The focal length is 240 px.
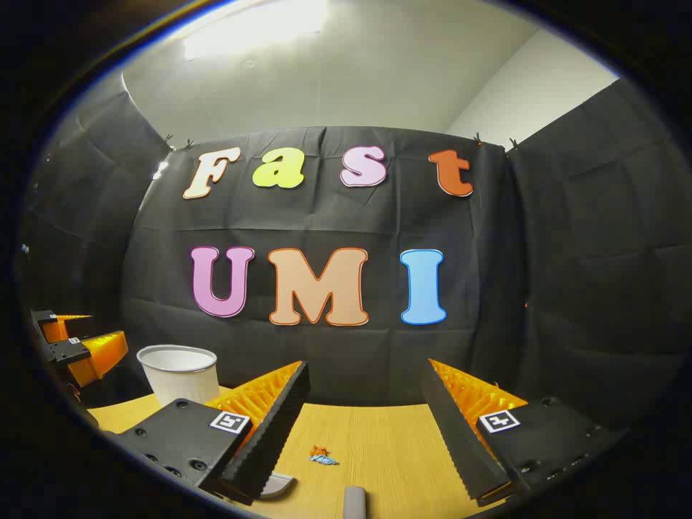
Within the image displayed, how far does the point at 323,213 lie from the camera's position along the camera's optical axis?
738 millimetres

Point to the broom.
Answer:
(354, 502)

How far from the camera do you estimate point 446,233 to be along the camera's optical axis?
0.72m

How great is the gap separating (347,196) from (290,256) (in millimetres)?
288

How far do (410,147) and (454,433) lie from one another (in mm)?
975

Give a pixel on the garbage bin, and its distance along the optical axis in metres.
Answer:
[178, 373], 0.306 metres

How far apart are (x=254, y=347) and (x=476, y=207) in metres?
0.92

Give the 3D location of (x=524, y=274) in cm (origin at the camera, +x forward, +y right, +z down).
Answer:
(67.5, 64.4, 4.9)

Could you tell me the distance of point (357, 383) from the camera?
0.62 m

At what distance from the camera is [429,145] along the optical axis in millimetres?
819

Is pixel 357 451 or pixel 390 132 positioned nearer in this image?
pixel 357 451

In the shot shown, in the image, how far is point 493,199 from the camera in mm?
732

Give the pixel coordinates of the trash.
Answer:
[322,455]

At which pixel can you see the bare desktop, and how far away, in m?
(381, 440), 0.400 m

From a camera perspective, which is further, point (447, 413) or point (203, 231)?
point (203, 231)

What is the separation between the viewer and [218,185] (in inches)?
31.74

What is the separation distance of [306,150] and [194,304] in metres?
0.76

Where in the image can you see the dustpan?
(275,485)

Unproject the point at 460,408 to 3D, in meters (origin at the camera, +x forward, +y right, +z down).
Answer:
(0.072, 0.048, 0.071)

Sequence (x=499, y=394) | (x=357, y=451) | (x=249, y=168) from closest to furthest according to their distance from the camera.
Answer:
1. (x=499, y=394)
2. (x=357, y=451)
3. (x=249, y=168)

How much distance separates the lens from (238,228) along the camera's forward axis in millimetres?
744

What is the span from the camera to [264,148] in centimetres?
84.3
